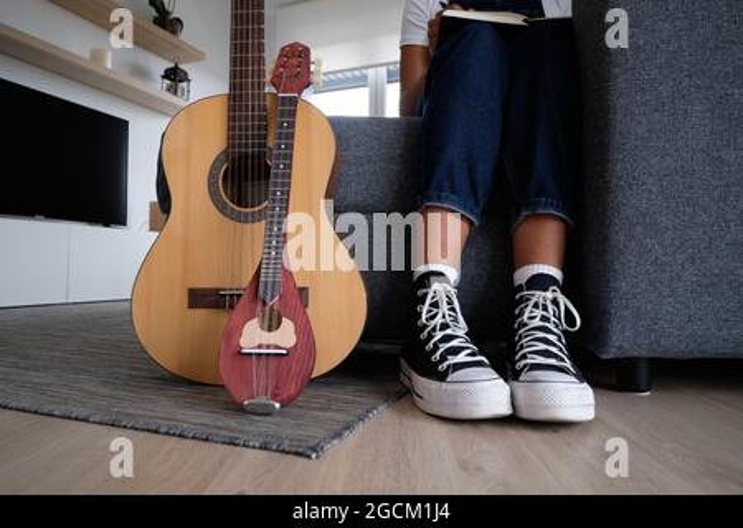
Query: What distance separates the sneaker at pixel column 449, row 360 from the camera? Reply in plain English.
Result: The depth of the sneaker at pixel column 449, row 360 is 79.9 cm.
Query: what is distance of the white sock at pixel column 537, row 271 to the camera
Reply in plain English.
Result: The estimated depth of the white sock at pixel column 537, row 271 from the camera is 90.8 cm.
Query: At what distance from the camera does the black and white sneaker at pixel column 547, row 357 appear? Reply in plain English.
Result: From the lens, the black and white sneaker at pixel column 547, row 357 is about 80.6 cm away.
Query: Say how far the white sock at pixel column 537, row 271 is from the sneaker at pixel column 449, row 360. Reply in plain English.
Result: The white sock at pixel column 537, row 271 and the sneaker at pixel column 449, row 360 sit about 22.9 cm from each other.
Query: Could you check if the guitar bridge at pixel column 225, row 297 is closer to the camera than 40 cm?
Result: No
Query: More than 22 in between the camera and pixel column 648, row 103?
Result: Yes
